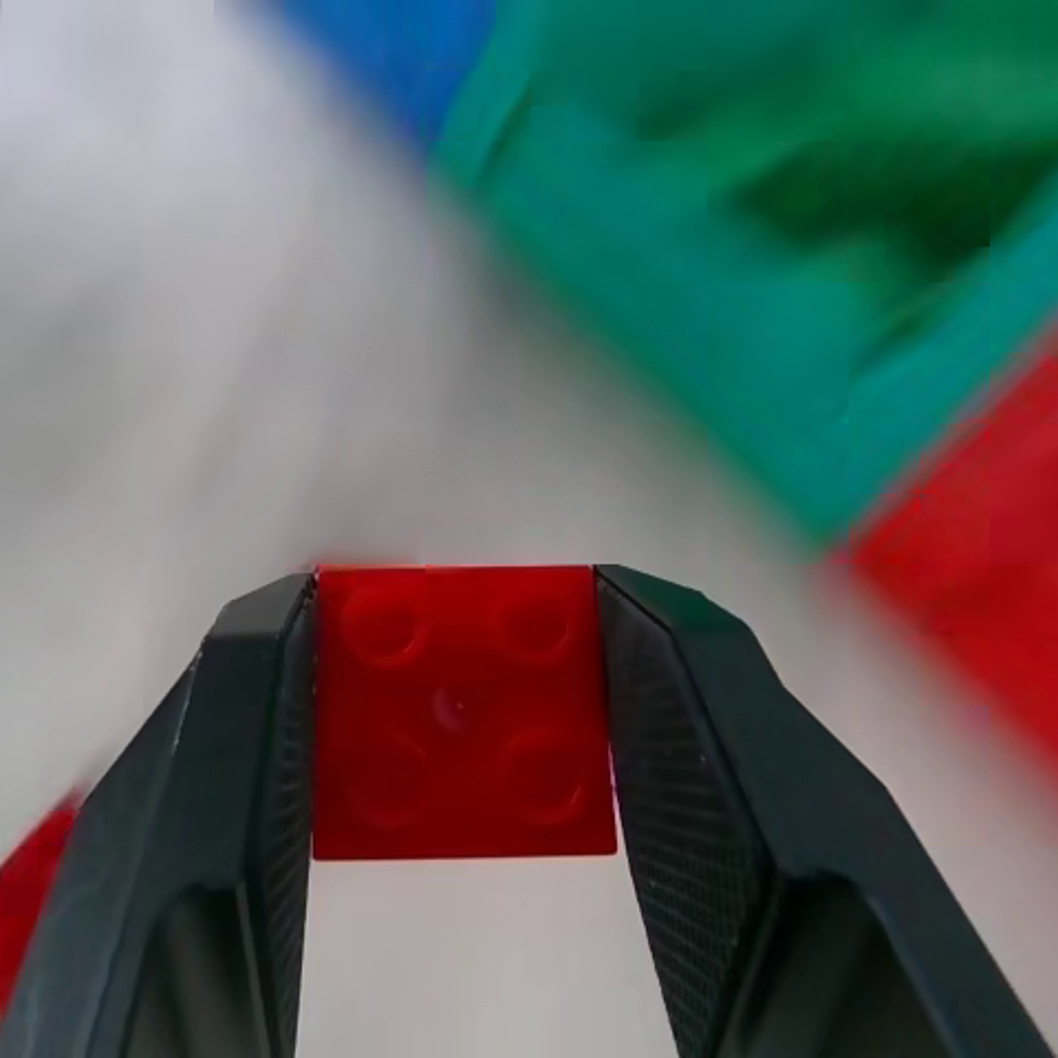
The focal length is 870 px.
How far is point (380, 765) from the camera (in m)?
0.089
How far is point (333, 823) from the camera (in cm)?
8.8
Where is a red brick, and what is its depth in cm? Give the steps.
Position in the image: (466, 710)
Edge pixels: (459, 567), (464, 857)
Size in pixels = sqrt((464 - 459)^2 + (857 - 567)^2) = 290 px
Real size: about 3.0 cm
Distance = focal length * real size / size in pixels = 870 * 3.0 / 290 = 9.0 cm
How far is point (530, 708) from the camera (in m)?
0.090
